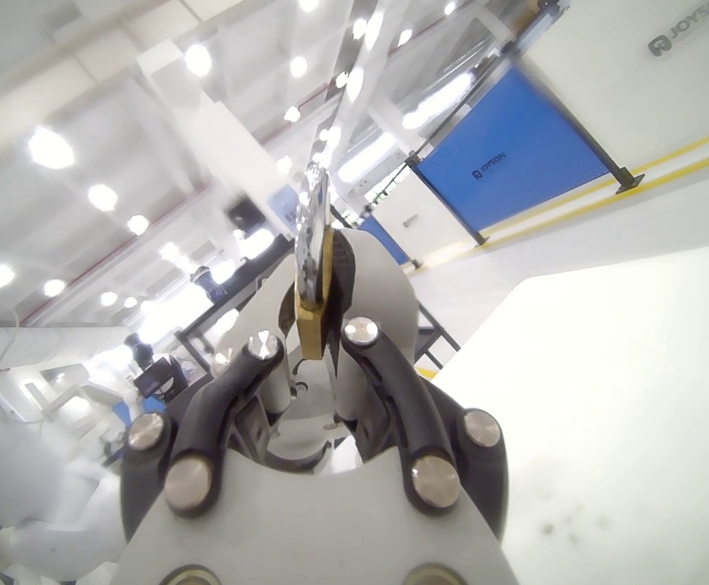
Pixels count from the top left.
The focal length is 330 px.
which one is more distant the point at (465, 368) or the point at (98, 21)
the point at (98, 21)
Compared with the point at (117, 314), is the point at (126, 122) closer to the camera?
yes
What is the depth value of the point at (177, 220)? [m]
5.16 metres
What distance is the point at (618, 560) from the camera at? [m]
0.25 metres
What's the range from the camera to the point at (576, 260)? [m]
1.95 metres
